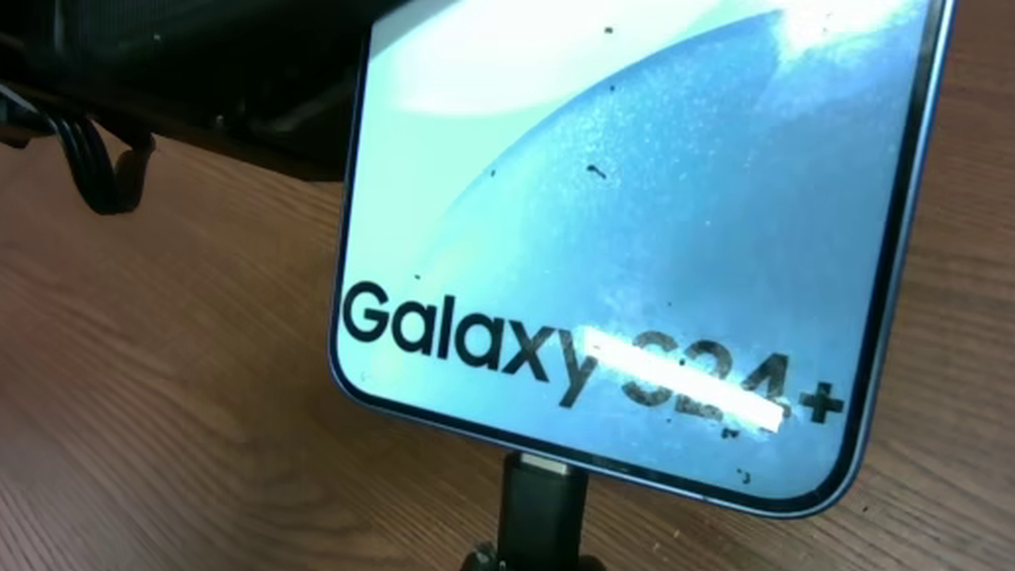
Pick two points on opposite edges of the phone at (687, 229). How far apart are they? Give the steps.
True size ≈ 7.0 cm
Endpoints: (347, 172), (900, 265)
Size in the image = √((900 − 347)² + (265 − 172)²) = 561 px
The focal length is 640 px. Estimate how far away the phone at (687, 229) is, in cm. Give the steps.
Depth = focal length × true size ÷ size in the image = 640 × 7.0 ÷ 561 = 8.0 cm
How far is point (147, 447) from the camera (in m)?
0.408
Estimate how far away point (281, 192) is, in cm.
48.3
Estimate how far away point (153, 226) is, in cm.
51.3
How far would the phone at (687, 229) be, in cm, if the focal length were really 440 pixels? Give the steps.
Depth = focal length × true size ÷ size in the image = 440 × 7.0 ÷ 561 = 5.5 cm
